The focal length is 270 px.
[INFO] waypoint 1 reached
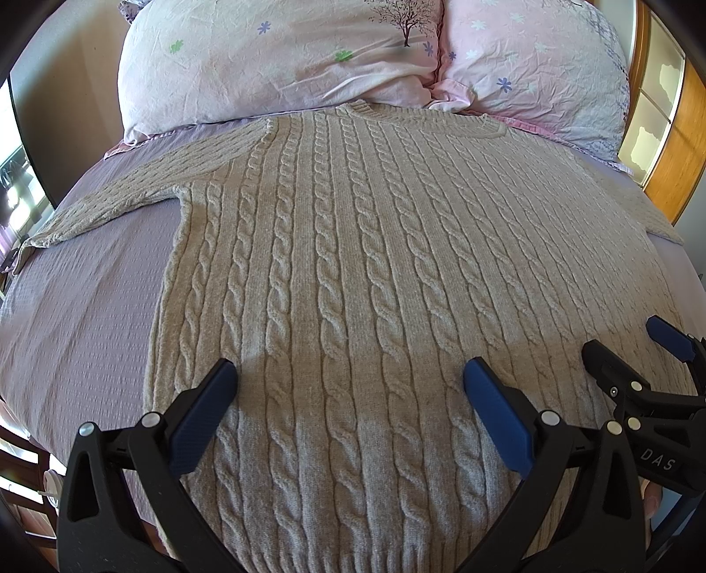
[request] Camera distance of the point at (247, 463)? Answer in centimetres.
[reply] approximately 8 centimetres
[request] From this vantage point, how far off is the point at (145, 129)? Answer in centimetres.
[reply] approximately 26 centimetres
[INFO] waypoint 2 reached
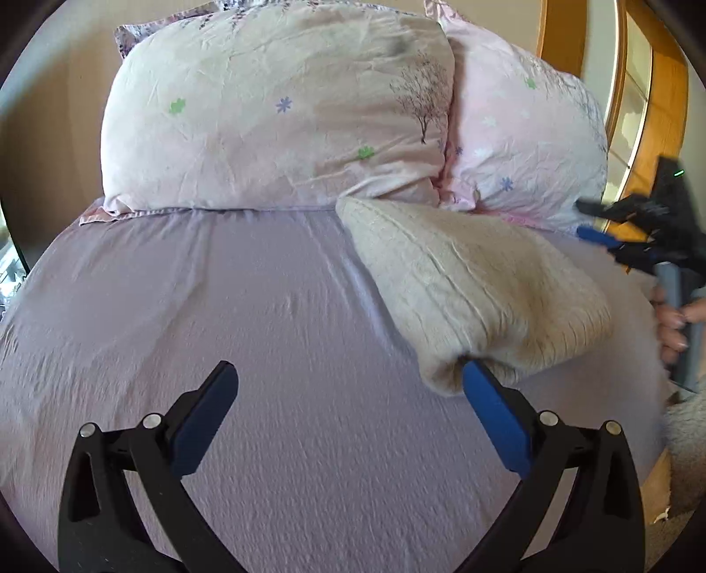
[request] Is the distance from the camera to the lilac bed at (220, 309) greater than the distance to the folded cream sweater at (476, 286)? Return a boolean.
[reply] true
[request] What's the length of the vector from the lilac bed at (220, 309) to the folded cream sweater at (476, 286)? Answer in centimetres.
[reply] approximately 19 centimetres
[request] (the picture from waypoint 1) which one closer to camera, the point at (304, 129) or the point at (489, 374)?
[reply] the point at (489, 374)
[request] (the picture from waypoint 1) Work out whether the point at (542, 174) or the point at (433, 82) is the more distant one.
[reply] the point at (433, 82)
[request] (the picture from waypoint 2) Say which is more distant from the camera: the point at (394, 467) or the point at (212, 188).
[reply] the point at (212, 188)
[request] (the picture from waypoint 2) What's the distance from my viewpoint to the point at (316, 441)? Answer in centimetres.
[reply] approximately 14 centimetres
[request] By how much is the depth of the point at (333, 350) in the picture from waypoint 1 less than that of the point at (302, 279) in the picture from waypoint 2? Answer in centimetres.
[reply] 13 centimetres
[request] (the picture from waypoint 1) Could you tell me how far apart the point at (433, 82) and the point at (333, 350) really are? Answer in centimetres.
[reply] approximately 39 centimetres
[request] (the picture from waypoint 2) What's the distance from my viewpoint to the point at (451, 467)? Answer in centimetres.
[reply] approximately 13 centimetres
